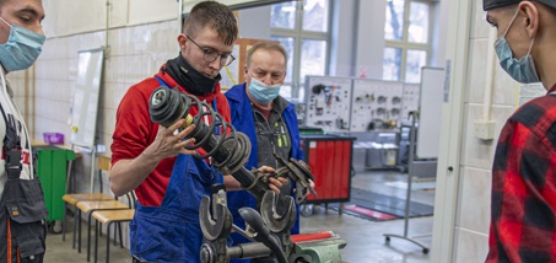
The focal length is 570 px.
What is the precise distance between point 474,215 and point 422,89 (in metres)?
2.63

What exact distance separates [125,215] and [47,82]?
323cm

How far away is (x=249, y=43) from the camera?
13.8ft

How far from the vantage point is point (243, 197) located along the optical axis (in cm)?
227

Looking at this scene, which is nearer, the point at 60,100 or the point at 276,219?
the point at 276,219

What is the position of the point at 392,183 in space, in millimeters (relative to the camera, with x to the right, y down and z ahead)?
(1767, 810, 8831)

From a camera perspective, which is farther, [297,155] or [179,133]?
[297,155]

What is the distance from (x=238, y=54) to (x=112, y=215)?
5.03 ft

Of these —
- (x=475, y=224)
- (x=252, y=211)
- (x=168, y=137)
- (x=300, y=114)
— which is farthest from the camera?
(x=300, y=114)

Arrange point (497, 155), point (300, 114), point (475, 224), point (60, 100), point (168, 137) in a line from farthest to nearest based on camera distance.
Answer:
point (300, 114) > point (60, 100) > point (475, 224) > point (168, 137) > point (497, 155)

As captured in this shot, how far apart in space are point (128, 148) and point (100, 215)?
2.71m

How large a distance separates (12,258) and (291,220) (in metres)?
0.65

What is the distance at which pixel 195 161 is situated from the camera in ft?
5.77

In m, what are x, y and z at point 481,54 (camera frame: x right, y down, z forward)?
(0.80, -0.30, 2.26)

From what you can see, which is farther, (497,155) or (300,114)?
(300,114)

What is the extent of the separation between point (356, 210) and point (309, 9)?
3.82 m

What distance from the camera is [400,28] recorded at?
1034 cm

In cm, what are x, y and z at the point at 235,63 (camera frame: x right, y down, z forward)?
(-32, -50, 415)

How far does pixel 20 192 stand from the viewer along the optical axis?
129 cm

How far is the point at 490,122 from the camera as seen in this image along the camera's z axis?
87.6 inches

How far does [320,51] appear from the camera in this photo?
947 cm

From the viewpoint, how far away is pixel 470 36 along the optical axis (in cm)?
230

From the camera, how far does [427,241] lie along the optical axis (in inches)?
218
